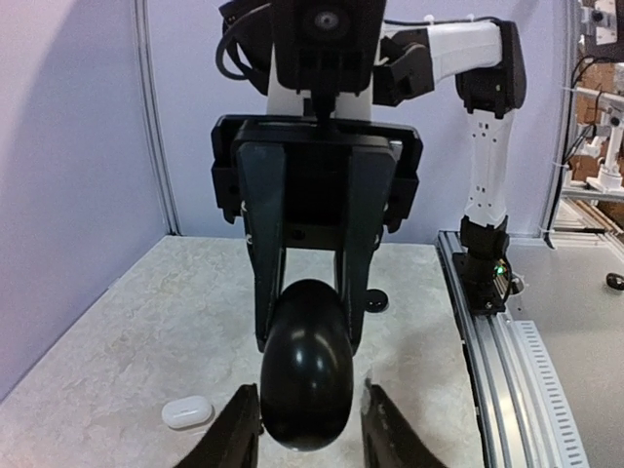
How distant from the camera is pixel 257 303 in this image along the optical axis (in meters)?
0.110

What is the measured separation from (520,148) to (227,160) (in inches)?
29.35

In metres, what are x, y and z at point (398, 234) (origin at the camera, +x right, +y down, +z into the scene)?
(0.222, 0.013, 0.810)

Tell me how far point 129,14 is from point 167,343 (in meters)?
0.775

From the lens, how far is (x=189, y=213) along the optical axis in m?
0.903

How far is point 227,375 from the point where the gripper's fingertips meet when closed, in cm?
39.5

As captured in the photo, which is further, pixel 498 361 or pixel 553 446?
pixel 498 361

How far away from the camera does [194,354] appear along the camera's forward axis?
18.58 inches

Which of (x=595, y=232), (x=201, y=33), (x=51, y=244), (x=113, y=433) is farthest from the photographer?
(x=595, y=232)

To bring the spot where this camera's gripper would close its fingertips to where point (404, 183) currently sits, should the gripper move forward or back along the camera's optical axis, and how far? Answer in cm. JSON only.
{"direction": "forward", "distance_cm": 6.5}

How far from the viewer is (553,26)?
1.664ft

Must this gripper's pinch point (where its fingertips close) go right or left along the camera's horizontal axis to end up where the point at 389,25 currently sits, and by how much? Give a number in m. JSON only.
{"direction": "right", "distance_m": 0.064}

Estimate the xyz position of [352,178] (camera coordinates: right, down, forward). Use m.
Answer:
(0.017, -0.019, 0.126)

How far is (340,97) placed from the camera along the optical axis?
15.1 cm

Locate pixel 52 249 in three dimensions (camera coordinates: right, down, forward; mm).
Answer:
(-489, 38, 500)

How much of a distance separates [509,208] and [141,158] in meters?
0.939

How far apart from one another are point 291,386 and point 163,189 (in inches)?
35.39

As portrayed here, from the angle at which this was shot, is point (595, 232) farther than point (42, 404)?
Yes

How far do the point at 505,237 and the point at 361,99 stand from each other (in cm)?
46.9

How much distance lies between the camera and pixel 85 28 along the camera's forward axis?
506mm

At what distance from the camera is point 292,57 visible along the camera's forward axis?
10.3cm

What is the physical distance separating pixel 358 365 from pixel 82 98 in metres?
0.724

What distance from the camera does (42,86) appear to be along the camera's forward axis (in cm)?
43.7

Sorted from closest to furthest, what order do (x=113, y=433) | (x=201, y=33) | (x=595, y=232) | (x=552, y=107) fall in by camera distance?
(x=113, y=433), (x=552, y=107), (x=201, y=33), (x=595, y=232)

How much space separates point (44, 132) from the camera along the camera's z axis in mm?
462

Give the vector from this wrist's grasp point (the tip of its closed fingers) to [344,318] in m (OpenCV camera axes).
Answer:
(0.010, -0.025, 0.007)

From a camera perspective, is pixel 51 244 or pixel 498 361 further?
pixel 51 244
